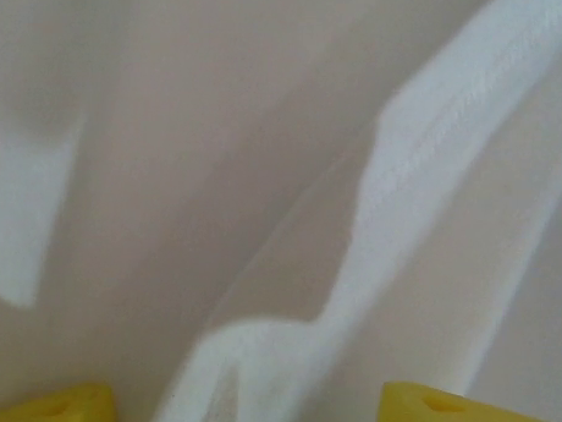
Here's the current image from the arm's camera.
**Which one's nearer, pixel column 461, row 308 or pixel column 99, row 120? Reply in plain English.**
Between pixel column 461, row 308 and pixel column 99, row 120, the lens is nearest to pixel column 99, row 120.

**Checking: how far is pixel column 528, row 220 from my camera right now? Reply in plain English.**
The depth at pixel column 528, row 220 is 130 mm.

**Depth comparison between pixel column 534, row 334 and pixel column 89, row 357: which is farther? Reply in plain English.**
Out of pixel column 534, row 334 and pixel column 89, row 357, the one further from the camera is pixel column 534, row 334.

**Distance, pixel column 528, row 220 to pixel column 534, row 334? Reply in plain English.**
Pixel column 534, row 334 lies at a distance from pixel column 528, row 220 of about 30 mm.

